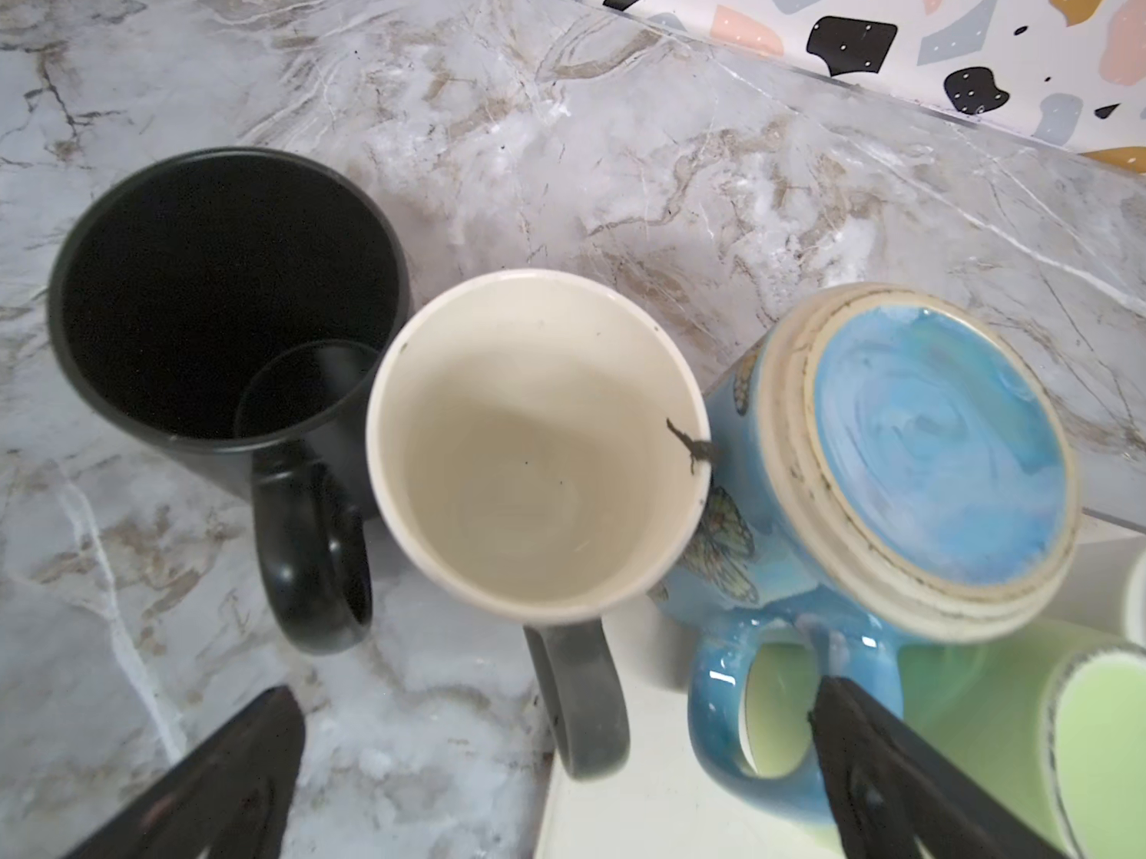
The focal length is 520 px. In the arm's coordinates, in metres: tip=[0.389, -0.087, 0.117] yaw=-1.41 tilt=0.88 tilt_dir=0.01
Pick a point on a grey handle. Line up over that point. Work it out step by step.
Grey handle: pixel (581, 700)
Going straight down, the gripper lands at: (544, 699)
Gap right in the image ≈ 0.008 m
Gap up in the image ≈ 0.000 m
Image right, in the arm's axes = (cos(yaw), sin(yaw)) = (cos(-1.41), sin(-1.41)) = (0.160, -0.987)
Image up, in the arm's axes = (-sin(yaw), cos(yaw)) = (0.987, 0.160)
Move = gap right * image right + gap up * image up = 0.008 * (0.160, -0.987) + 0.000 * (0.987, 0.160) = (0.001, -0.008) m
Goal = tip + move = (0.389, -0.087) + (0.001, -0.008) = (0.390, -0.095) m
Distance to move = sqrt(0.001^2 + (-0.008)^2) = 0.008 m
Lined up already (within 0.02 m)? 0.008 < 0.02, so yes
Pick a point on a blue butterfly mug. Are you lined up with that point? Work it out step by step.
Blue butterfly mug: pixel (933, 450)
Going straight down, the gripper lands at: (544, 699)
Gap right in the image ≈ 0.083 m
Gap up in the image ≈ 0.048 m
Image right, in the arm's axes = (cos(yaw), sin(yaw)) = (cos(-1.41), sin(-1.41)) = (0.160, -0.987)
Image up, in the arm's axes = (-sin(yaw), cos(yaw)) = (0.987, 0.160)
Move = gap right * image right + gap up * image up = 0.083 * (0.160, -0.987) + 0.048 * (0.987, 0.160) = (0.061, -0.074) m
Goal = tip + move = (0.389, -0.087) + (0.061, -0.074) = (0.450, -0.161) m
Distance to move = sqrt(0.061^2 + (-0.074)^2) = 0.096 m
Lined up (within 0.02 m)? 0.096 >= 0.02, so no
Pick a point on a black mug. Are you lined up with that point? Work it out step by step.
Black mug: pixel (223, 289)
Going straight down, the gripper lands at: (544, 699)
Gap right in the image ≈ -0.099 m
Gap up in the image ≈ 0.107 m
Image right, in the arm's axes = (cos(yaw), sin(yaw)) = (cos(-1.41), sin(-1.41)) = (0.160, -0.987)
Image up, in the arm's axes = (-sin(yaw), cos(yaw)) = (0.987, 0.160)
Move = gap right * image right + gap up * image up = -0.099 * (0.160, -0.987) + 0.107 * (0.987, 0.160) = (0.090, 0.115) m
Goal = tip + move = (0.389, -0.087) + (0.090, 0.115) = (0.479, 0.028) m
Distance to move = sqrt(0.090^2 + 0.115^2) = 0.146 m
Lined up (within 0.02 m)? 0.146 >= 0.02, so no
